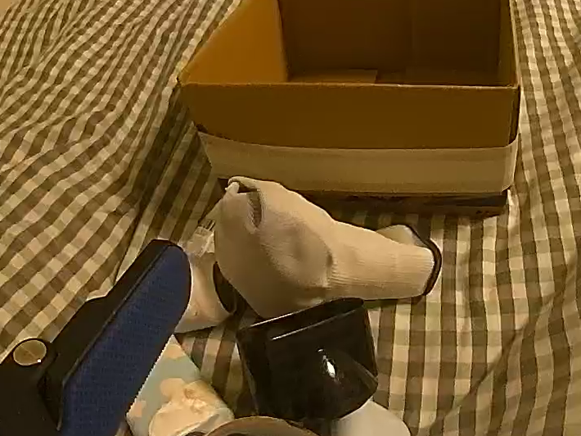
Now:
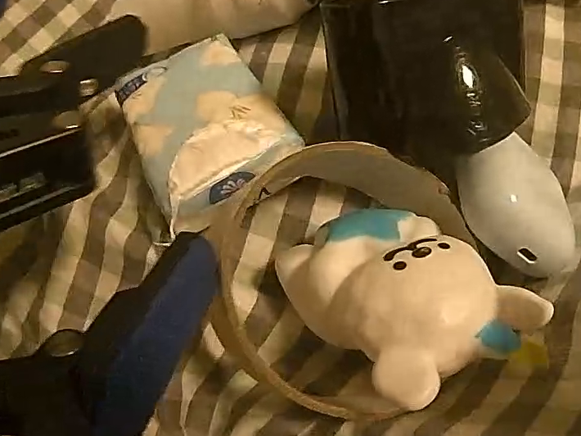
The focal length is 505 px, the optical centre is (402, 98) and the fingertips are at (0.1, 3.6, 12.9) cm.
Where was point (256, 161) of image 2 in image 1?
[203, 425]
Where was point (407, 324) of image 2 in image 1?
out of view
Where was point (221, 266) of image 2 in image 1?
out of view
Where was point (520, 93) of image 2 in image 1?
[369, 376]
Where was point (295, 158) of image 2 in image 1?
[227, 426]
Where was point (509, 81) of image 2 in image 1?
[360, 370]
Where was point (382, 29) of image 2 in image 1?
[272, 350]
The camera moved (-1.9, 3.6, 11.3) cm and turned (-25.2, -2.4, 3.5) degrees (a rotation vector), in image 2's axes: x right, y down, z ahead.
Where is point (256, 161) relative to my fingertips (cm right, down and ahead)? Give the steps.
Match in image 1: (203, 425)
Lens distortion: too large to triangulate
Depth ~ 15.9 cm
Right of the camera ~ -4.8 cm
Down from the camera ~ 2.0 cm
Offset = (right, down, depth) - fingertips = (-4.8, 2.0, 15.9) - (0.1, 3.6, 12.9) = (-4.9, -1.6, 3.0) cm
Between the fingers? no
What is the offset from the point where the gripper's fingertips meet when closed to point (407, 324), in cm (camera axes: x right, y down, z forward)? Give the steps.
Match in image 1: out of view, so can't triangulate
Depth ~ 11.5 cm
Right of the camera ~ 0.1 cm
Down from the camera ~ 5.6 cm
Offset = (right, down, depth) - fingertips = (0.1, 5.6, 11.5) - (0.1, 3.6, 12.9) = (0.0, 2.0, -1.4) cm
Between the fingers? maybe
